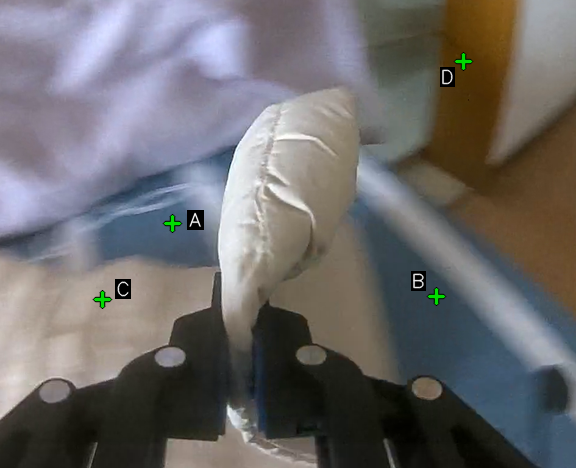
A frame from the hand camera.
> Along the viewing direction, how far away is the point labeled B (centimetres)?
25.6
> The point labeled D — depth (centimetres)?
109.6
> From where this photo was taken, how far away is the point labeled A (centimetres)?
31.2
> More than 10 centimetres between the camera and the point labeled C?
yep
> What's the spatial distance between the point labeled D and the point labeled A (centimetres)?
120.5
